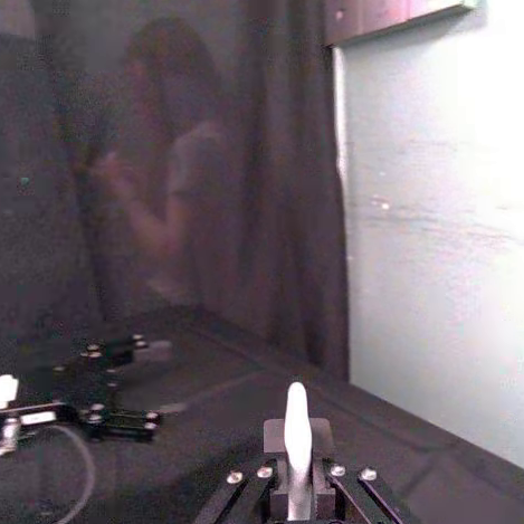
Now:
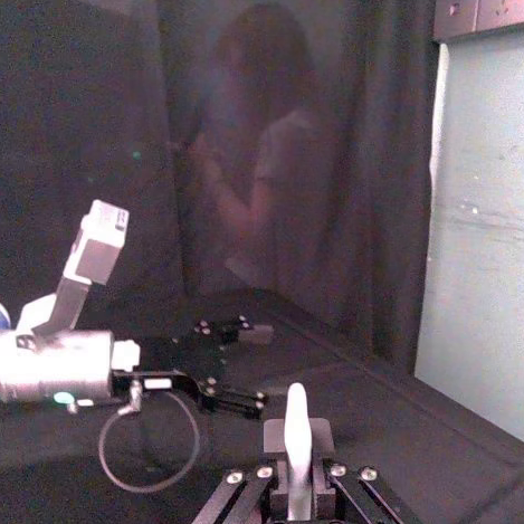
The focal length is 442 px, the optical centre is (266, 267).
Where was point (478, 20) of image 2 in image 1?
[363, 23]
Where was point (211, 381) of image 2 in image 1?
[96, 407]
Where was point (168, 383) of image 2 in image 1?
[50, 416]
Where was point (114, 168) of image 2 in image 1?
[8, 194]
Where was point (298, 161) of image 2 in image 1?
[208, 172]
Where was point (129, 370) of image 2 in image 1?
[1, 407]
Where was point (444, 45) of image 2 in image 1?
[335, 49]
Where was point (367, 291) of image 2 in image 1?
[293, 296]
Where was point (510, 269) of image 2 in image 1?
[422, 259]
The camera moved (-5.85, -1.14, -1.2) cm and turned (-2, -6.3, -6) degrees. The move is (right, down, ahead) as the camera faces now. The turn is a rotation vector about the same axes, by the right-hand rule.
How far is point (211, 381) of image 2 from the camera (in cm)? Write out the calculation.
Match in image 1: (96, 407)
Lens distortion: small
Without the rotation = (96, 407) rotated by (2, 6.3, 6) degrees = (139, 370)
Disparity in x = 139 - 211 = -72 px
Pixels from centre = 139 - 266 = -127 px
Depth = (focal length * move right - pixels from centre * move ahead) / disparity = (442 * (-5.85) - (-127) * (-1.2)) / (-72) = (-2585.7 - 152.4) / (-72) = -2738.1 / (-72) = 38.0 cm
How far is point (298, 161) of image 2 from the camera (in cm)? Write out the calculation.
Match in image 1: (208, 172)
Lens distortion: small
Without the rotation = (208, 172) rotated by (2, 6.3, 6) degrees = (268, 153)
Disparity in x = 268 - 298 = -30 px
Pixels from centre = 268 - 266 = 2 px
Depth = (focal length * move right - pixels from centre * move ahead) / disparity = (442 * (-5.85) - 2 * (-1.2)) / (-30) = (-2585.7 - (-2.4)) / (-30) = -2583.3 / (-30) = 86.1 cm
